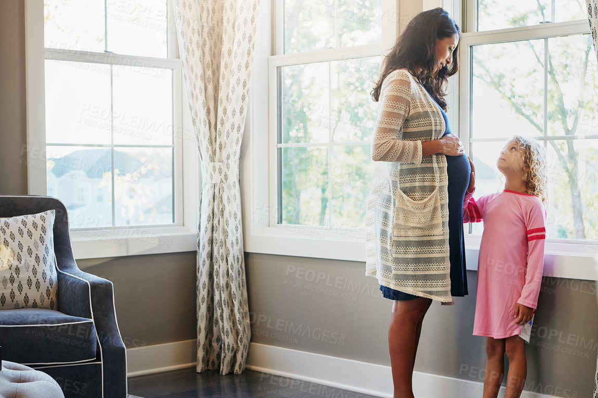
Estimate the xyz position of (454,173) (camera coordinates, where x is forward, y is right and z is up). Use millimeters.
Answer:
(3321, 665, 109)

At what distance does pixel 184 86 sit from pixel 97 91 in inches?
20.5

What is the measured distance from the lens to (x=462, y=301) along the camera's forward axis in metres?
3.65

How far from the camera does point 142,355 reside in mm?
4497

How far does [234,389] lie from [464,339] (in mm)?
1263

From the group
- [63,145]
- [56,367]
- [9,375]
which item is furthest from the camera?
[63,145]

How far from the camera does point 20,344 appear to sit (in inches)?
116

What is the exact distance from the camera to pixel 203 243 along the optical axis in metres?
4.59

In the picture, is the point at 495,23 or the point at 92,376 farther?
the point at 495,23

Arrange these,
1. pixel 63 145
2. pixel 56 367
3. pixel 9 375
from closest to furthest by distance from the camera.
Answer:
pixel 9 375
pixel 56 367
pixel 63 145

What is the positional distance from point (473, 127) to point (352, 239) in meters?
0.91

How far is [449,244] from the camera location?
10.9ft

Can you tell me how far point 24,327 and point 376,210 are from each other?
5.04 ft

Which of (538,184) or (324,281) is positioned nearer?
(538,184)

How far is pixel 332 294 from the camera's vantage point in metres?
4.22

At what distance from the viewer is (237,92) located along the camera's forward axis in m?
4.51

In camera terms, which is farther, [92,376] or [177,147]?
[177,147]

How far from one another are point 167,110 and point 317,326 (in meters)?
1.60

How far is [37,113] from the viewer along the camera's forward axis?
4.16 m

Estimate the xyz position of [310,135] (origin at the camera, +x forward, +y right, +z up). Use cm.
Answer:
(444, 7, 36)

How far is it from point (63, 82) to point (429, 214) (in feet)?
7.38

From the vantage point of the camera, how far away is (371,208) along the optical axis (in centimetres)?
351

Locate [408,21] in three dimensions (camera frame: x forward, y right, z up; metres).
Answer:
(3.89, 0.54, 0.88)
